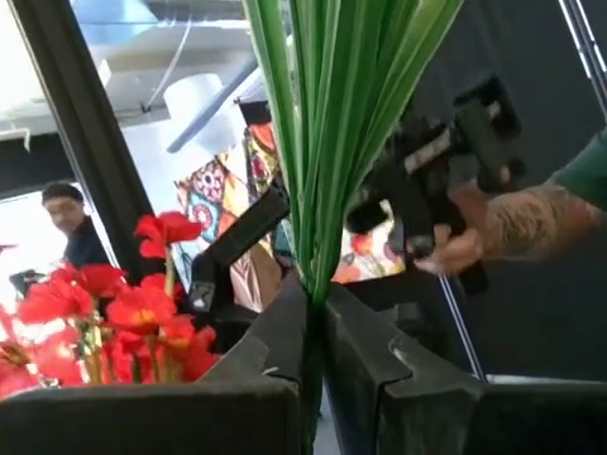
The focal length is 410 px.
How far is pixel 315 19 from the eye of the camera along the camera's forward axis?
8.9cm

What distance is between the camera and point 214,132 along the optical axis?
13.835 ft

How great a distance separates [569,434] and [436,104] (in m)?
2.032

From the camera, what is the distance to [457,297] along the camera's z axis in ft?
6.878

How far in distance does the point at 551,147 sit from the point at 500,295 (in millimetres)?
703

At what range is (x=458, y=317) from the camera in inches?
83.47

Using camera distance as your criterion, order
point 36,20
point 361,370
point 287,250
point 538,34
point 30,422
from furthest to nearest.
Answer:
point 287,250 > point 538,34 > point 36,20 > point 361,370 > point 30,422

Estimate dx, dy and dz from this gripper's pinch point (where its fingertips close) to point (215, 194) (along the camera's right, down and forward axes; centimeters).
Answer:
(-66.1, -26.9, 290.3)

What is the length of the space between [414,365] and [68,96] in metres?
0.317

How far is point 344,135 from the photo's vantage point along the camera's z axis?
0.093 m

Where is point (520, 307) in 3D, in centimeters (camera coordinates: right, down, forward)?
(97.6, 36.4, 190.7)

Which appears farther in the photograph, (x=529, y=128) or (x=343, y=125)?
(x=529, y=128)

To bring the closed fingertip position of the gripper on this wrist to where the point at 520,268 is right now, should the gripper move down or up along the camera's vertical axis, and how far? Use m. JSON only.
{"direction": "down", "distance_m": 0.163}

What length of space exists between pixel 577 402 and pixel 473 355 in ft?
7.612

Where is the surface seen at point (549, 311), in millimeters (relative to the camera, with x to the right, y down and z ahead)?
(1058, 364, 1827)

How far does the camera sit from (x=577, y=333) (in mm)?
1763

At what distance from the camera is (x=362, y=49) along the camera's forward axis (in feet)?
0.291

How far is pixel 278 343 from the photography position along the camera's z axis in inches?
2.73

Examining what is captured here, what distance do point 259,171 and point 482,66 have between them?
1371mm

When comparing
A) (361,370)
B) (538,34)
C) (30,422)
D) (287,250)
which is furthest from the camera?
(287,250)

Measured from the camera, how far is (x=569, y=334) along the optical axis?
178.6 cm

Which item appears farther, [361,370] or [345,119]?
[345,119]

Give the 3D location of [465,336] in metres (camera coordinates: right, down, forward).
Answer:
(0.817, 0.554, 2.118)

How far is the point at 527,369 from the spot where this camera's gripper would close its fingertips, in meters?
2.185

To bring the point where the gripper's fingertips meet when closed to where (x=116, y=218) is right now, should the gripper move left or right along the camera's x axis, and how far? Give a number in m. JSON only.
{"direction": "left", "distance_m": 0.140}

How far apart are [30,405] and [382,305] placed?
241.9 cm

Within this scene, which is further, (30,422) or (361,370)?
(361,370)
